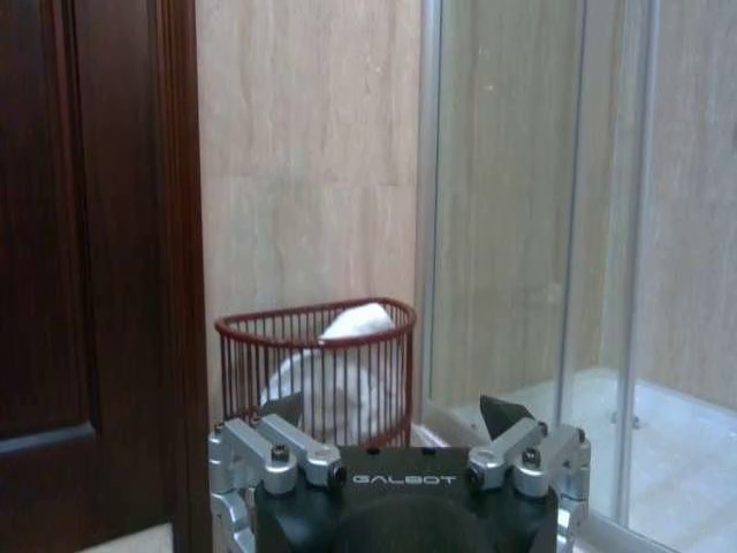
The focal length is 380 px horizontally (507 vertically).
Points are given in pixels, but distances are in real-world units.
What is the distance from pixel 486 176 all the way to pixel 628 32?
0.288 meters

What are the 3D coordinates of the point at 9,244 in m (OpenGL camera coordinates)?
(-0.635, 0.044, -0.650)

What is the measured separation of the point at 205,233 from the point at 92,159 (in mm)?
229

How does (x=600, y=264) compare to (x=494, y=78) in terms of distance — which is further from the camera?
(x=494, y=78)

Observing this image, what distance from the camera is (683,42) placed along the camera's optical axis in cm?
115.3

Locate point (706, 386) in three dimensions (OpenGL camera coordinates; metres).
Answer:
(1.000, -0.244, -1.116)

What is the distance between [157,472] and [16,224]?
0.436m

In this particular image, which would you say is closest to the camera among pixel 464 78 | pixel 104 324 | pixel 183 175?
pixel 183 175

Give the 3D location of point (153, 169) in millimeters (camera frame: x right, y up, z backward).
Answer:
(-410, 152, -695)

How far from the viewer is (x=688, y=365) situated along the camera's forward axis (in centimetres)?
115.0

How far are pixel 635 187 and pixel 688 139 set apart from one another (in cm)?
85.0

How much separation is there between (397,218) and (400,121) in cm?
17.0

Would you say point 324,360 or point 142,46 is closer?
point 324,360

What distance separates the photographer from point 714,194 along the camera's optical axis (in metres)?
1.095

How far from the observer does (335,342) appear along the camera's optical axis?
576 mm

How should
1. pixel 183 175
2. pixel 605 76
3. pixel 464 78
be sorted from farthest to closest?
pixel 464 78 > pixel 183 175 > pixel 605 76

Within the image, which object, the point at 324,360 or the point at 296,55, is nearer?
the point at 324,360

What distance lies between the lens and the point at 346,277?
33.36 inches

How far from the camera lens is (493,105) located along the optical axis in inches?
29.66

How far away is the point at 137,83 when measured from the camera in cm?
70.8

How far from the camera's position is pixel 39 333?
68.0cm

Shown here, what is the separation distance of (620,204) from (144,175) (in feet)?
2.769

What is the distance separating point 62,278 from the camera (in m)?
0.687
